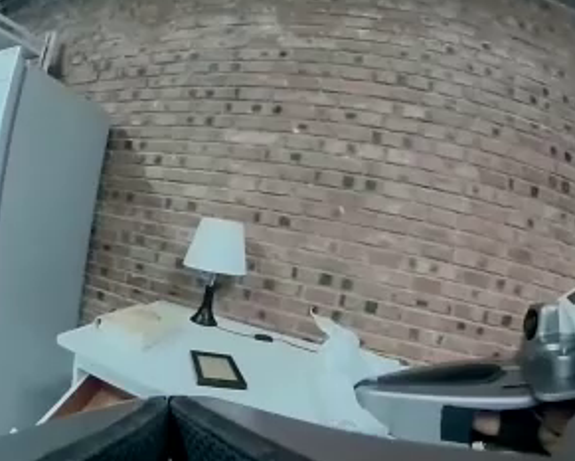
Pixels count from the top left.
### Depth reading at the drawer at pixel column 85, row 398 (mm)?
596 mm

### Depth reading at the spot at column 6, row 410 (mm)?
646 mm

### Depth reading at the spot at column 200, row 333 (mm)?
880 mm

### Depth reading at the spot at column 151, row 214 (mm)?
1155 mm

### Depth reading at the spot at column 62, row 329 (mm)?
960 mm

### Depth reading at the spot at column 400, row 406 (mm)?
159 mm

### The spot at column 370, row 218 closer than 750 mm to the lens?
No

### How far does the spot at column 400, row 406 sit from the drawer at pixel column 85, row 398 (mm)?
813 mm

